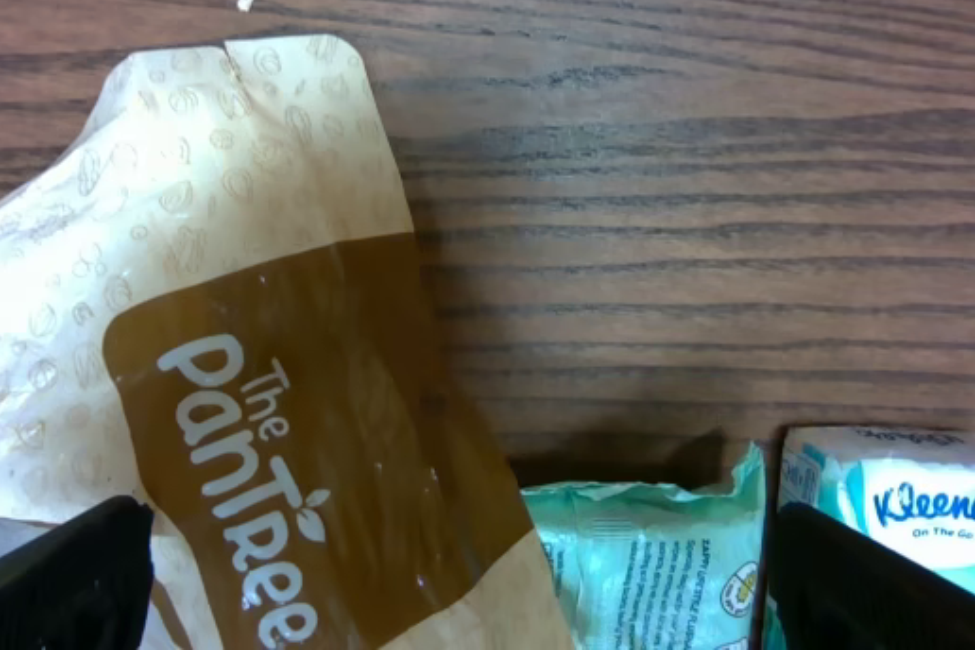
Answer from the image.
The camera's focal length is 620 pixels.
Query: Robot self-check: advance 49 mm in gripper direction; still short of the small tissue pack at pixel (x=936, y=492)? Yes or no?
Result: No.
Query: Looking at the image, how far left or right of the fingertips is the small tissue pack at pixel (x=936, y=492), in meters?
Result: Right: 0.10 m.
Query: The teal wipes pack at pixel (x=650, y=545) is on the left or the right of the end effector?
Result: Right.
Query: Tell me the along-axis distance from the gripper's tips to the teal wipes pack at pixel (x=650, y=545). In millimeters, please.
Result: About 25 mm.
